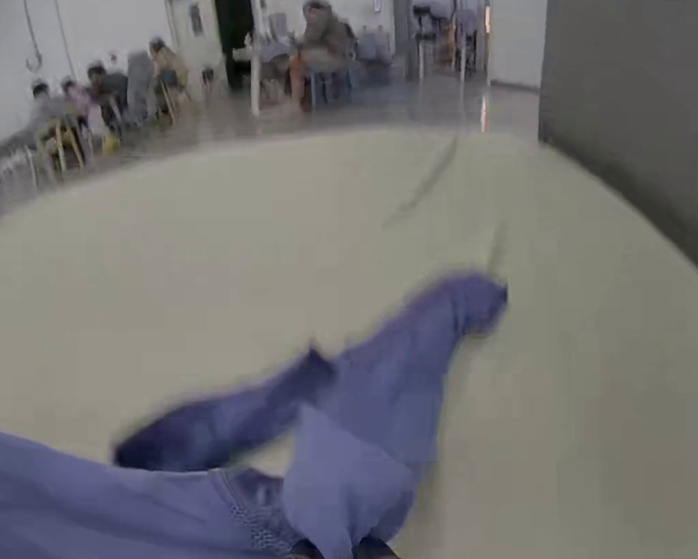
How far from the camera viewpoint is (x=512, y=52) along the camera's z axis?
5.987 metres

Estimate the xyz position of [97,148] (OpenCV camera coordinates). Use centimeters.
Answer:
(-300.3, -179.3, 402.2)

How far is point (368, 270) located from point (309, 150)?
23.20 inches

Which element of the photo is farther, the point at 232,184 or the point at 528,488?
the point at 232,184

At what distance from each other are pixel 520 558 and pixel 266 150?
40.94 inches

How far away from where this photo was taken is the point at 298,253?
1.748ft

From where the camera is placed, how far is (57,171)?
405.0 cm

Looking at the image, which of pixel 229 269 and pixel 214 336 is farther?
pixel 229 269

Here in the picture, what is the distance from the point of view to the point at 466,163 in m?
0.831

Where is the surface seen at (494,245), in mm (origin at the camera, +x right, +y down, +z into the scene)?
(205, -55, 530)

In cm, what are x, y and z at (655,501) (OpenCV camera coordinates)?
(25.8, 16.2, 21.4)

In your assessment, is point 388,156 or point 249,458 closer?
point 249,458

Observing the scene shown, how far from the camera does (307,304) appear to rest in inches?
17.25

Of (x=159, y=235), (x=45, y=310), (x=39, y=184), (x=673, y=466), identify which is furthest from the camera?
(x=39, y=184)

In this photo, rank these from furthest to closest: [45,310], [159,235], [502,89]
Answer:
[502,89]
[159,235]
[45,310]

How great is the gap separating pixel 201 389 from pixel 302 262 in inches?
8.85

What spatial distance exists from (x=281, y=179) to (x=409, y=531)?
0.714 meters

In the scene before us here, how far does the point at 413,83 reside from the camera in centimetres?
595.2

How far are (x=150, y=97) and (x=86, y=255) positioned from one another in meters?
4.233

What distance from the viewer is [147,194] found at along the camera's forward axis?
2.793 feet

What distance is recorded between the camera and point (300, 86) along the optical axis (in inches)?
154.92

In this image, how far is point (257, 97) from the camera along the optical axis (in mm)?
3870

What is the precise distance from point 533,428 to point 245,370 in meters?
0.273
